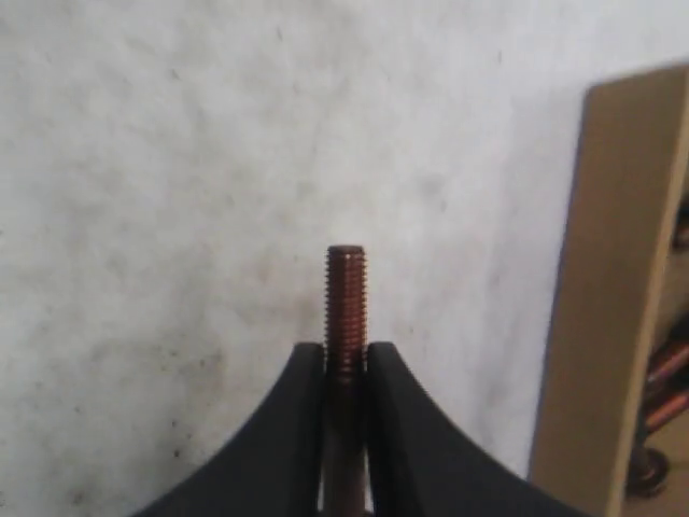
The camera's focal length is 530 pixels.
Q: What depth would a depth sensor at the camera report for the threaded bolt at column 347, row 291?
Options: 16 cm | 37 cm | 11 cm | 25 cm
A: 11 cm
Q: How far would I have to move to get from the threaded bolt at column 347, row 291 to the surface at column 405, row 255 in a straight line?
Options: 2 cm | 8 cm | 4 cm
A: 8 cm
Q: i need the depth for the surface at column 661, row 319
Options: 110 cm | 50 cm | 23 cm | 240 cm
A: 23 cm
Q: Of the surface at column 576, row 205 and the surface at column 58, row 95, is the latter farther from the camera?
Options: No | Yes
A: No
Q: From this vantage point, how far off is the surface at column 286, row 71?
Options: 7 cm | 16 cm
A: 16 cm
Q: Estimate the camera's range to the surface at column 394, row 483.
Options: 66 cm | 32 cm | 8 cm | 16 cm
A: 8 cm
